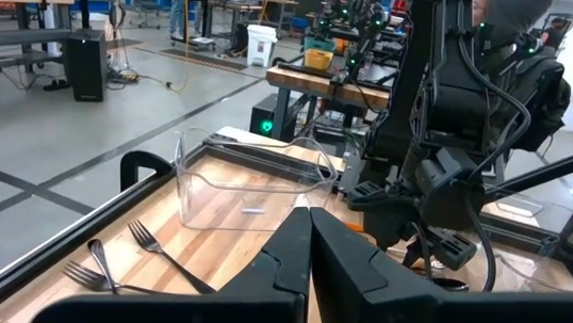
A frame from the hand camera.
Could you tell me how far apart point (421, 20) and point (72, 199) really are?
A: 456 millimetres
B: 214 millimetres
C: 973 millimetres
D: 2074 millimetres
D

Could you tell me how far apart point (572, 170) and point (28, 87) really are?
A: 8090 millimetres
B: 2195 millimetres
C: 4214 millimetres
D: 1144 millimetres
C

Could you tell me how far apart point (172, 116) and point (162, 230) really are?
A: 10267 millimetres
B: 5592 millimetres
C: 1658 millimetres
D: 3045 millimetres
D

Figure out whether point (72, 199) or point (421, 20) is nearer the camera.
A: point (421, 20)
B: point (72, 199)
A

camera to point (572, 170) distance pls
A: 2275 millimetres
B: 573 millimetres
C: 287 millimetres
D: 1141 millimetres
B

